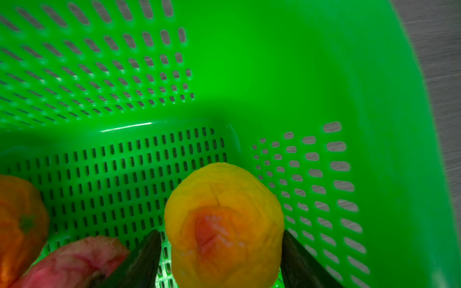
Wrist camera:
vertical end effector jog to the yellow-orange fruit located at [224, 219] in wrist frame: Up by 0.028 metres.
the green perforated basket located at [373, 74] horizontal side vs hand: Right.
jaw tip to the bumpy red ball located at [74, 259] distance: 0.076 metres.
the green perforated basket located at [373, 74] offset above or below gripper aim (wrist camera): Up by 0.084 metres.
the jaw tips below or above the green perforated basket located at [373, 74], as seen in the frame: Below.
